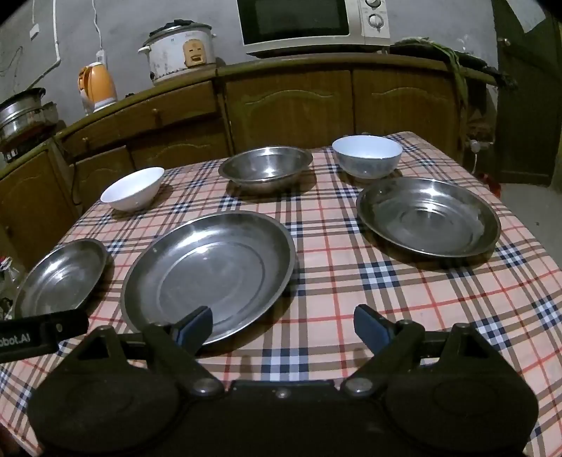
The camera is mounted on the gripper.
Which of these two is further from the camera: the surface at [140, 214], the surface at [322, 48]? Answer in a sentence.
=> The surface at [322, 48], it's more distant.
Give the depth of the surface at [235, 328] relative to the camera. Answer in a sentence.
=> The surface at [235, 328] sits about 8.5 in away.
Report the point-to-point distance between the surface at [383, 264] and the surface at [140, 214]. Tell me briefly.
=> Looks like 17.8 in.
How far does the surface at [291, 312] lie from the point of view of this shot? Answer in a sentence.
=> The depth is 9.9 in.
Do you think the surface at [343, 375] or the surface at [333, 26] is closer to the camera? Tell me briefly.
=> The surface at [343, 375], it seems.
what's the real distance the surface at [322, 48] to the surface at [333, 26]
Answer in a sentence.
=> It comes to 3.5 in.
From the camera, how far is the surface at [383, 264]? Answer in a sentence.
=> The camera is 11.2 in from the surface at [383, 264].
